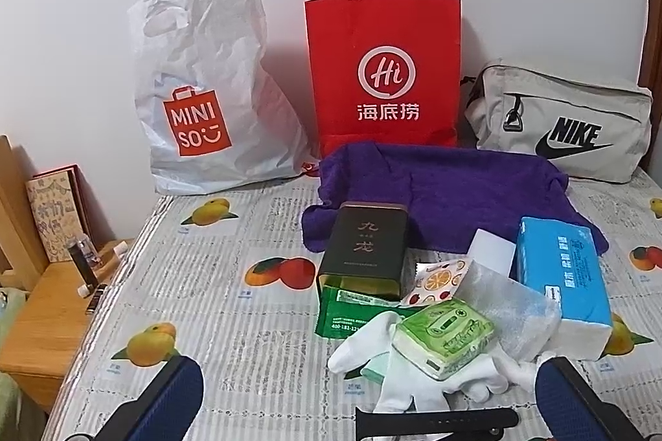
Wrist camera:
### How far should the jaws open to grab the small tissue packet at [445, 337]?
roughly 6.3 cm

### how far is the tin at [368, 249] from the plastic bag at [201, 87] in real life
roughly 31.3 cm

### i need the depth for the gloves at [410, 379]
roughly 29.8 cm

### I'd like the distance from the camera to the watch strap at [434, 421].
roughly 29.1 cm

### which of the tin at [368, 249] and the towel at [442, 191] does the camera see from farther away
the towel

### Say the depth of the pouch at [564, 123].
roughly 57.7 cm

